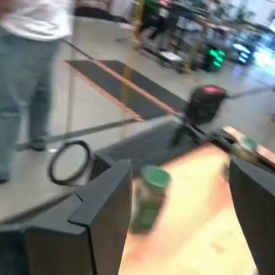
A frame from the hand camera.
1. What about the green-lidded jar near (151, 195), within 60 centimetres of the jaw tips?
Yes.
